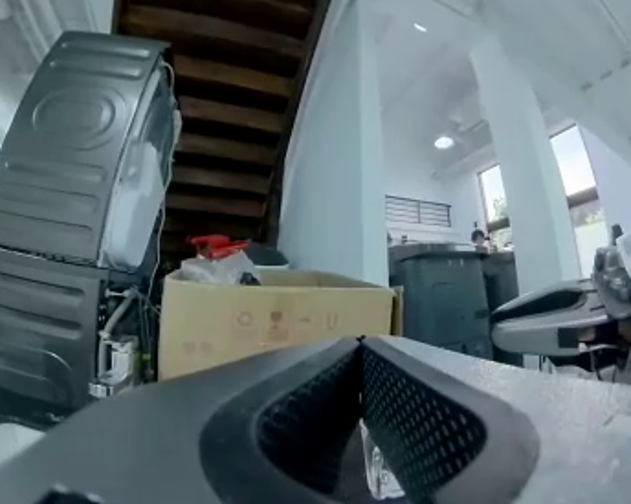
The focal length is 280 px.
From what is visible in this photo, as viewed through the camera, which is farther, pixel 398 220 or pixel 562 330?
pixel 398 220

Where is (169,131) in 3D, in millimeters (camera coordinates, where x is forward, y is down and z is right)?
(1199, -546, -717)

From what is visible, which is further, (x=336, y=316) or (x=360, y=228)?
(x=360, y=228)

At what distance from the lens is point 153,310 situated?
1.222 metres

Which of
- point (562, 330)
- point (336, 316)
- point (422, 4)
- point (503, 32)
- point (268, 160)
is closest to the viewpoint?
point (562, 330)

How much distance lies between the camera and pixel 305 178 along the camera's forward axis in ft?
6.112

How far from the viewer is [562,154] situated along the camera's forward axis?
4.428 m

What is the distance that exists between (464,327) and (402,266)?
410 millimetres

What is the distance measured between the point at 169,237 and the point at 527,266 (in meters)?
2.751

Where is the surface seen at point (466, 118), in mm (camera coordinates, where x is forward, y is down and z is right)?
(3919, -2252, 2578)

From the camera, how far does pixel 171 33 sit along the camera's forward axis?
133.5 cm

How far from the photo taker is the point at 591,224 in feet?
13.215

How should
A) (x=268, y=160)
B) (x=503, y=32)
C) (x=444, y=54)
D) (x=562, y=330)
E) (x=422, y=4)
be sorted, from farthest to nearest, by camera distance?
1. (x=444, y=54)
2. (x=268, y=160)
3. (x=503, y=32)
4. (x=422, y=4)
5. (x=562, y=330)

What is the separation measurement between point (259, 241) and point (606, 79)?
12.343 feet

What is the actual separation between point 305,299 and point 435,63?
12.172 feet

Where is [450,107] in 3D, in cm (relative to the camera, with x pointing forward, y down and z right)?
(371.5, -230.9, 215.5)

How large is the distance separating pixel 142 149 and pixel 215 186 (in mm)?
1300

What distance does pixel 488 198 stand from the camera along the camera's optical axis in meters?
5.123

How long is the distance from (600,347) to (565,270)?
1203 mm

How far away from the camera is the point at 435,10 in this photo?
109.9 centimetres

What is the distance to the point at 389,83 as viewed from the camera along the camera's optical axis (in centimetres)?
337.5

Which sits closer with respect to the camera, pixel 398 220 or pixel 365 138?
pixel 365 138

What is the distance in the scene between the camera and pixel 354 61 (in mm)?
1105
